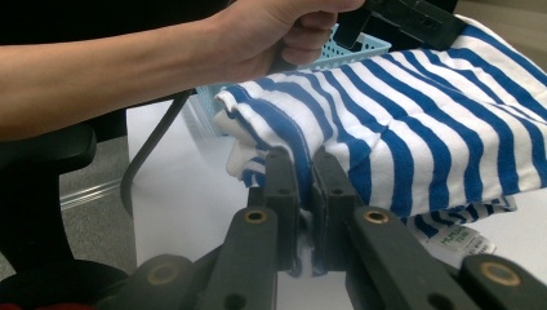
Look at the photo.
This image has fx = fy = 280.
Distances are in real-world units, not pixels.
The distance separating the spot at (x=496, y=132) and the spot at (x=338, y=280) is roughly 162 millimeters.
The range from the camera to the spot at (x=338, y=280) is 229 millimeters.
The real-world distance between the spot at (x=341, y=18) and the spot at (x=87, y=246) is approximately 1214 millimeters.
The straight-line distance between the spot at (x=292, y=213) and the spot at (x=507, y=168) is 110 millimeters.
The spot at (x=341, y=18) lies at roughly 230 millimeters from the camera.
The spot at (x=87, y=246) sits 1055 millimeters from the camera.
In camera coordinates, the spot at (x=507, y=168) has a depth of 123 millimeters.
